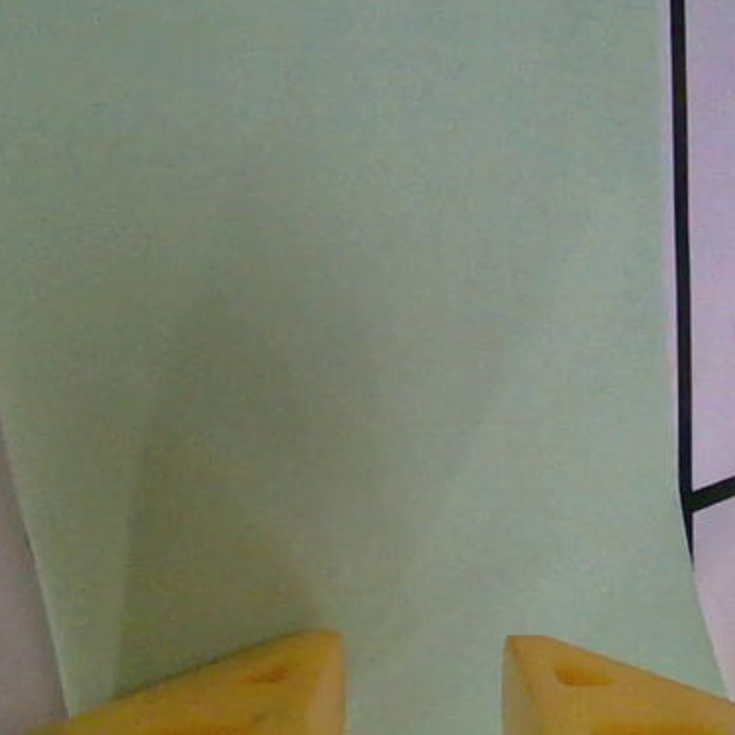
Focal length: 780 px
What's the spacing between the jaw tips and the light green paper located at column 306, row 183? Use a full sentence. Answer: From the fingertips, the distance to the light green paper located at column 306, row 183 comes to 2.3 in.
